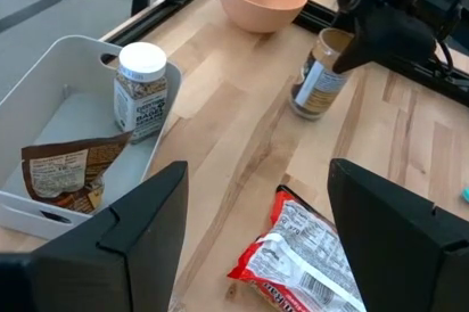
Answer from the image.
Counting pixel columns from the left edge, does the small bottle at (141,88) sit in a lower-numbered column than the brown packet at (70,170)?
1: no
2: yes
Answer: 1
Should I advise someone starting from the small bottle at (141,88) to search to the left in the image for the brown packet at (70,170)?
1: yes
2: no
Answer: 1
